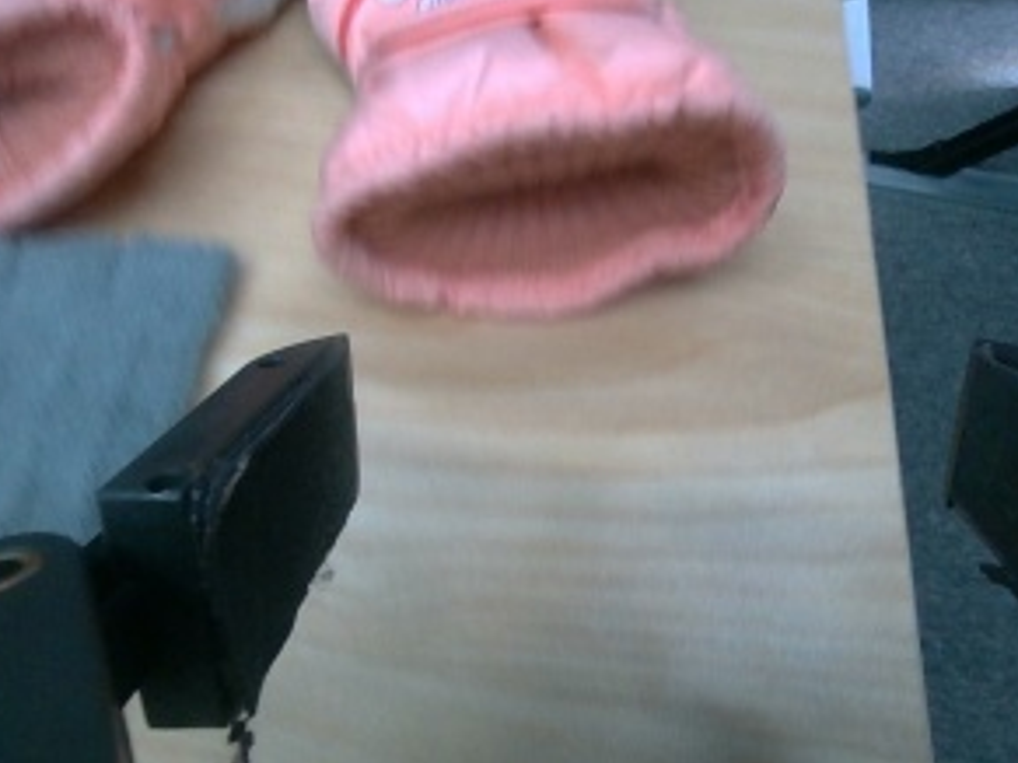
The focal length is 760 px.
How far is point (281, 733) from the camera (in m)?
0.123
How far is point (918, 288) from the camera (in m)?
1.039
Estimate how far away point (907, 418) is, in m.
0.905
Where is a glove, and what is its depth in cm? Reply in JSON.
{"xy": [554, 169], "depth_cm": 15.5}
